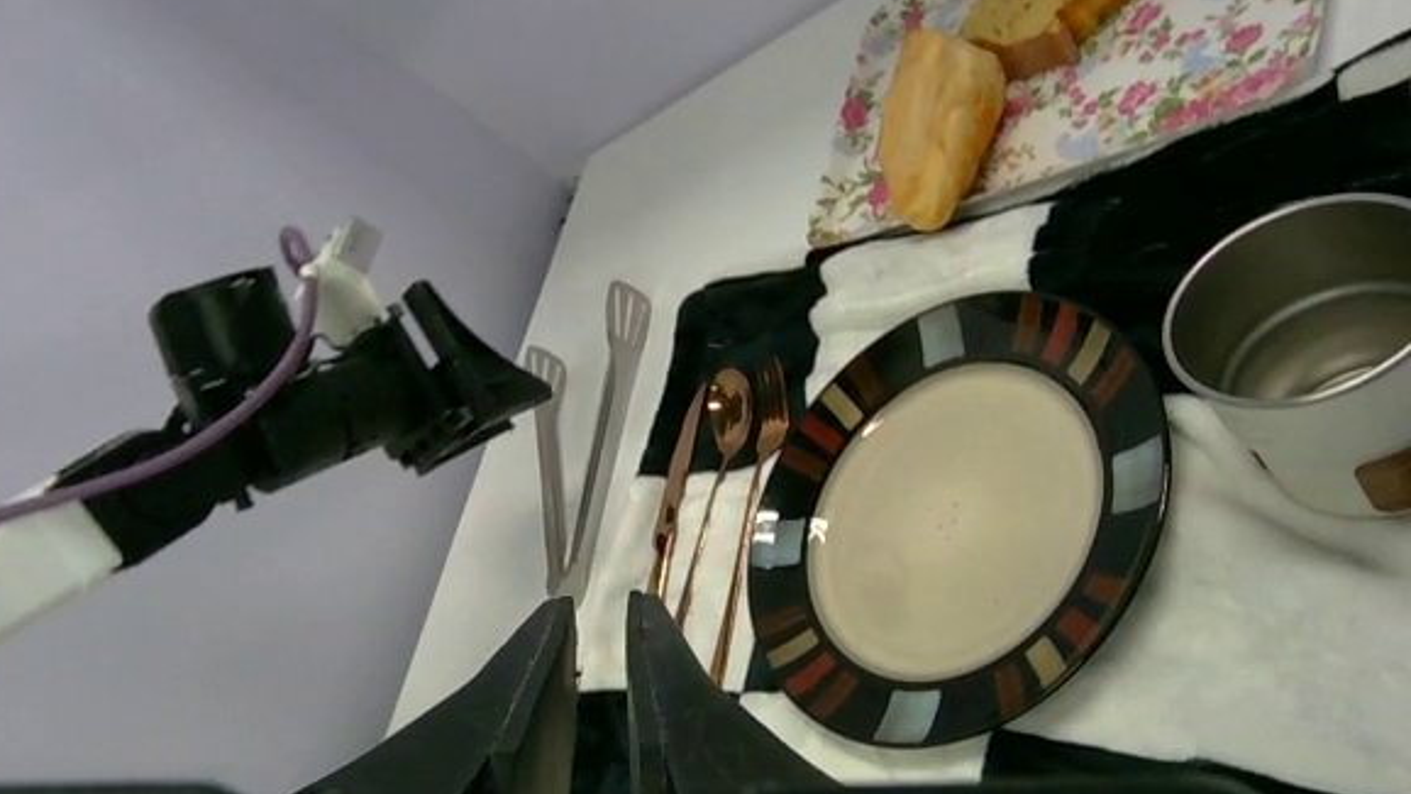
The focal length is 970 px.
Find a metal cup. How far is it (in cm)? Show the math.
Pixel: (1290, 323)
Edge pixels: (1286, 208), (1286, 489)
Apparent size = 489 - 208 = 281 px
Actual size: about 9.3 cm
Distance = focal length * actual size / apparent size = 970 * 9.3 / 281 = 32.1 cm
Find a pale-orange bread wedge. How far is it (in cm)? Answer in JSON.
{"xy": [941, 116], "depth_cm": 51.6}
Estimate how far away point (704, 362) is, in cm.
66.5
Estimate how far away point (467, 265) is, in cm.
101.9
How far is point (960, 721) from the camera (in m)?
0.388
